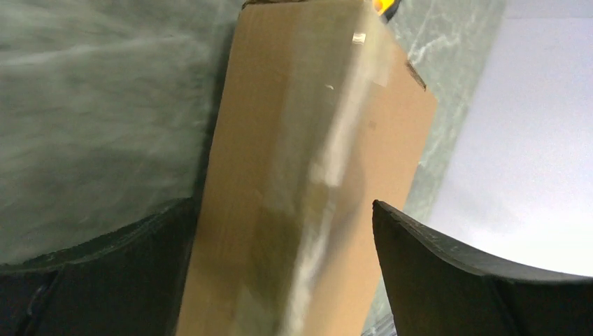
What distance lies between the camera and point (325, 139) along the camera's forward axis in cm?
11.1

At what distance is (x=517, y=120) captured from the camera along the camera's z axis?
64.3 centimetres

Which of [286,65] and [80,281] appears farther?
[286,65]

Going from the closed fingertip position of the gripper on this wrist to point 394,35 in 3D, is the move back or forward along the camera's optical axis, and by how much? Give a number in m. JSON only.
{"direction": "forward", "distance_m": 0.139}

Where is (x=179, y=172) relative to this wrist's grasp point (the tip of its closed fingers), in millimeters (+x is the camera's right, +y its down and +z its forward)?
(-54, -16, 7)

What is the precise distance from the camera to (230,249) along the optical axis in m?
0.132

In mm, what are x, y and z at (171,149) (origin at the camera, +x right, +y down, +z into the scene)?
(-61, -10, 149)

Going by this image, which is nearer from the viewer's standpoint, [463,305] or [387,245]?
[463,305]

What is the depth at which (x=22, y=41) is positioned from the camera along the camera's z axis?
0.097 m

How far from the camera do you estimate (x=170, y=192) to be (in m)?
0.156

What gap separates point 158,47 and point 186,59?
0.014 meters

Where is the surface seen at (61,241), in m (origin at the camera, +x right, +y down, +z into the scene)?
(-0.097, 0.030, 0.124)

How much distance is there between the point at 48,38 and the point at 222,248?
0.330 feet

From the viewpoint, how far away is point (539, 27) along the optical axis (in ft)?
2.108

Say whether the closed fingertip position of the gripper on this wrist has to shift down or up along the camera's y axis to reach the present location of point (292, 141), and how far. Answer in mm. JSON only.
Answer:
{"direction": "up", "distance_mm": 28}

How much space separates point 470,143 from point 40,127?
763 millimetres

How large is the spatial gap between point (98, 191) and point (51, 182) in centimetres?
1.7

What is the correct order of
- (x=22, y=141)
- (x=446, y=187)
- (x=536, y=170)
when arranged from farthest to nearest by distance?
(x=446, y=187) > (x=536, y=170) > (x=22, y=141)

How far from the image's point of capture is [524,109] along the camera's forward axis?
63.8 cm

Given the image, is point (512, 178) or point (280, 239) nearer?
point (280, 239)

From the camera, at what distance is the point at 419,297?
9.3 centimetres

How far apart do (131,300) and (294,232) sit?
0.191 feet

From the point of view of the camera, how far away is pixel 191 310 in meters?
0.146

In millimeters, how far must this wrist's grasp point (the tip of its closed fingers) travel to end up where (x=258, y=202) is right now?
27

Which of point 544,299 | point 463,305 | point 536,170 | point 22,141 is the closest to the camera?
point 544,299

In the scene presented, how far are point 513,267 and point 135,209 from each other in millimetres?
148

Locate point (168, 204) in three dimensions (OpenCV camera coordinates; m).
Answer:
(-0.054, 0.015, 0.128)
